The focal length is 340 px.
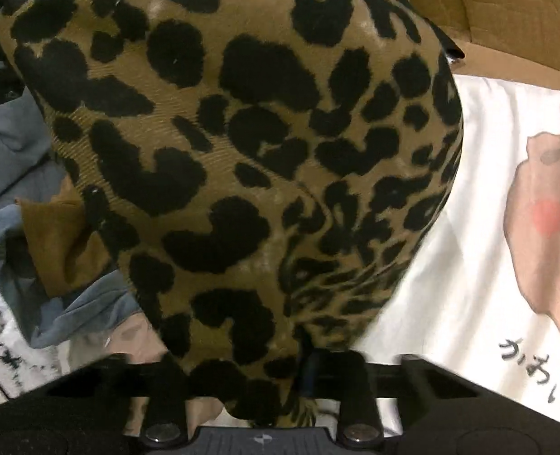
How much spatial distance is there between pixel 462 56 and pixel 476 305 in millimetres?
438

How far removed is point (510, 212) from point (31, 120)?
707 mm

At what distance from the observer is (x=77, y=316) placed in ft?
1.091

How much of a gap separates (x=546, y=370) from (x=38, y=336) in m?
0.482

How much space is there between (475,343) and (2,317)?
65.3 centimetres

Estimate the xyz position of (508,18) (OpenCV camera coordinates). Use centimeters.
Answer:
(36.2, -34.1, 35.8)

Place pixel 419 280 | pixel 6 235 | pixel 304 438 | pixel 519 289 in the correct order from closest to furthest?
1. pixel 304 438
2. pixel 519 289
3. pixel 419 280
4. pixel 6 235

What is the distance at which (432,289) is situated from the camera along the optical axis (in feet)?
0.732

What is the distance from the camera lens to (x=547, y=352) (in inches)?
5.94

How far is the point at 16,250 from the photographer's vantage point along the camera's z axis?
30.1 centimetres

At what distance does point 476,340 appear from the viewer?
18.3 centimetres

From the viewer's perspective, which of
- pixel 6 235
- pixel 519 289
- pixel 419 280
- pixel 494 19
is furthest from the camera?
pixel 494 19

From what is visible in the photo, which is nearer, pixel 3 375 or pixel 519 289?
pixel 519 289

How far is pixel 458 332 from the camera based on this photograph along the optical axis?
194 mm

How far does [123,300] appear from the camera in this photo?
14.50 inches

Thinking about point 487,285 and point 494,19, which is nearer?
point 487,285

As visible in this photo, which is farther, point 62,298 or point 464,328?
point 62,298

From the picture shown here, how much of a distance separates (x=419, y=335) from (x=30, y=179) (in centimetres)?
65.6

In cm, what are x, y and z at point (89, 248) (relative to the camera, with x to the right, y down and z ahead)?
(-23.7, 2.2, 36.8)

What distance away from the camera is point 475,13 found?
414 mm

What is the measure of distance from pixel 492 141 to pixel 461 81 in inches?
5.44

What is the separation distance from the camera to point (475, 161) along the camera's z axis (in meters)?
0.274

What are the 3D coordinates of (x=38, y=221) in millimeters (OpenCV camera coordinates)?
(-286, -14, 323)
